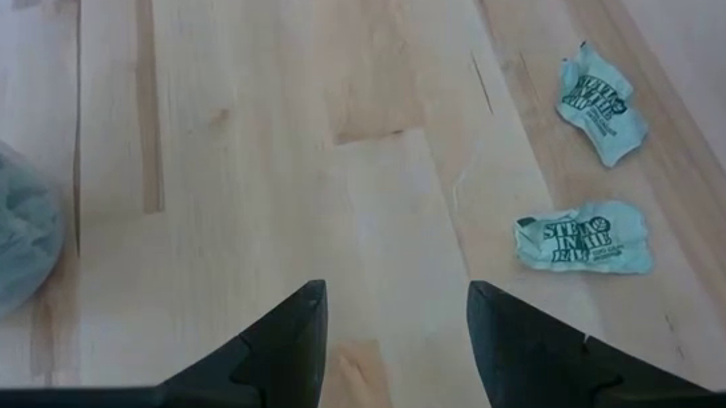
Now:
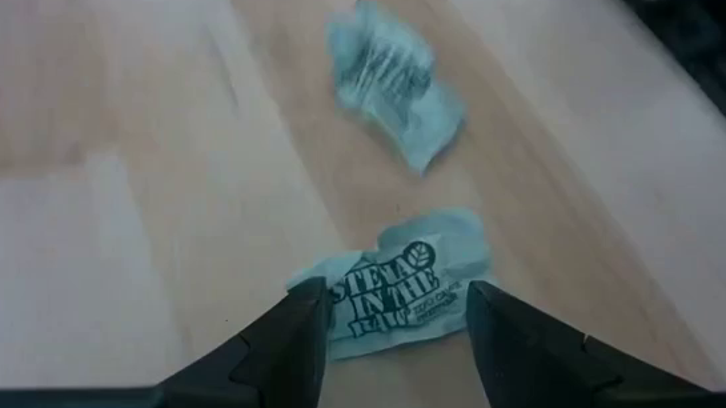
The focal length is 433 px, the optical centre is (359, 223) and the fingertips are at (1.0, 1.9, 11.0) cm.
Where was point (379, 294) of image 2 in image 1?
[575, 238]
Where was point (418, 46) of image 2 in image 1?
[621, 82]
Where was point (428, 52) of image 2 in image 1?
[627, 88]
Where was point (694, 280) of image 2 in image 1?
out of view
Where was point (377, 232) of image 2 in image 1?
[578, 202]
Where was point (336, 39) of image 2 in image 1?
[565, 76]
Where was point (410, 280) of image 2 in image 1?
[592, 236]
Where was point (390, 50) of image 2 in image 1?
[600, 86]
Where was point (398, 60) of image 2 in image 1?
[605, 94]
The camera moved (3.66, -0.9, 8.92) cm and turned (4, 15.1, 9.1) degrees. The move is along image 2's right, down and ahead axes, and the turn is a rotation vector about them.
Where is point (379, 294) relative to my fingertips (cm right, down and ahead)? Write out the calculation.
Same point in image 1: (575, 238)
Lens distortion: small
Without the rotation = (575, 238) rotated by (-4, -15.1, -9.1) degrees = (449, 243)
Shift in x = 449 - 379 = 70 px
Pixels from centre = 449 - 359 = 90 px
Depth = (focal length * move right - pixels from centre * move ahead) / shift = (433 * 3.66 - 90 * 8.92) / 70 = (1584.78 - 802.8) / 70 = 781.98 / 70 = 11.2 cm
Right of the camera = (x - centre x) * depth / focal length = (379 - 359) * 11.2 / 433 = 0.5 cm
Down from the camera = (y - centre y) * depth / focal length = (294 - 223) * 11.2 / 433 = 1.8 cm
From the fingertips = (right, down, depth) - fingertips = (0.5, 1.8, 11.2) - (1.0, 1.9, 11.0) = (-0.5, -0.1, 0.2) cm
Between the fingers? yes
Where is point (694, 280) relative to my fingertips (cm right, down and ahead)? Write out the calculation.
Same point in image 1: out of view, so can't triangulate
Depth by eye ~ 12.7 cm
Right of the camera ~ 10.0 cm
Down from the camera ~ 1.7 cm
From the fingertips = (right, down, depth) - fingertips = (10.0, 1.7, 12.7) - (1.0, 1.9, 11.0) = (9.0, -0.2, 1.7) cm
Between the fingers? no
